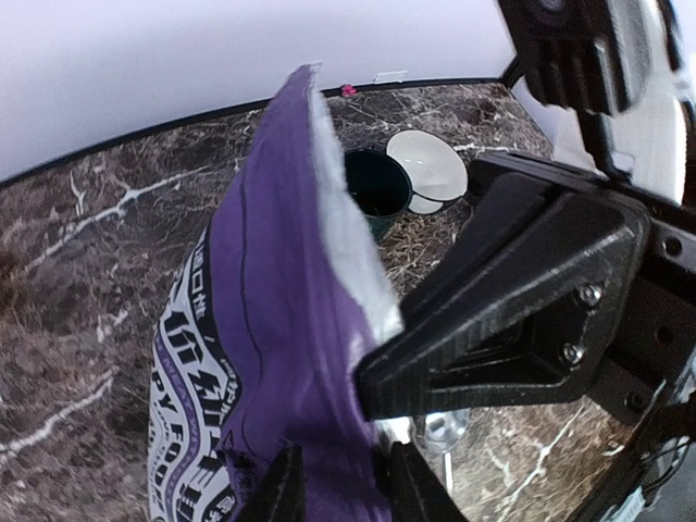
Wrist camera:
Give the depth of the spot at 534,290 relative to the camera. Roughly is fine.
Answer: 8 cm
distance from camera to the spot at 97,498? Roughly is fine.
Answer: 26 cm
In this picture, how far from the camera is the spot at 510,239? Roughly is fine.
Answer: 9 cm
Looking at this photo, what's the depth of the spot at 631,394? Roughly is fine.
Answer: 9 cm
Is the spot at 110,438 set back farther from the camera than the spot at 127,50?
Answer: no
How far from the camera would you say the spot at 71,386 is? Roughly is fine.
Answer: 29 cm
